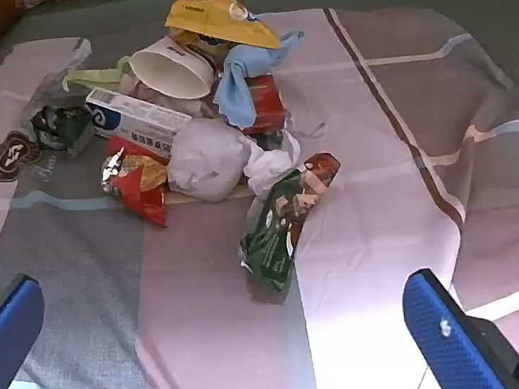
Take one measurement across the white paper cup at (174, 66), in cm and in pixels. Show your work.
True size ≈ 5.2 cm
Endpoints: (159, 92), (185, 49)
Size in the image = √((185 − 159)² + (92 − 49)²) = 50 px
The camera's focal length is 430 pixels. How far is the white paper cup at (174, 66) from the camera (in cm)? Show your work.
Distance = focal length × true size / size in the image = 430 × 5.2 / 50 = 44.7 cm
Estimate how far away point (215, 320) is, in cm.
30.2
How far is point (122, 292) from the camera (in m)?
0.322
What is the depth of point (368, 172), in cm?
40.8
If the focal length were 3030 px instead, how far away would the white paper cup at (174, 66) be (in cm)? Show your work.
Distance = focal length × true size / size in the image = 3030 × 5.2 / 50 = 315.1 cm
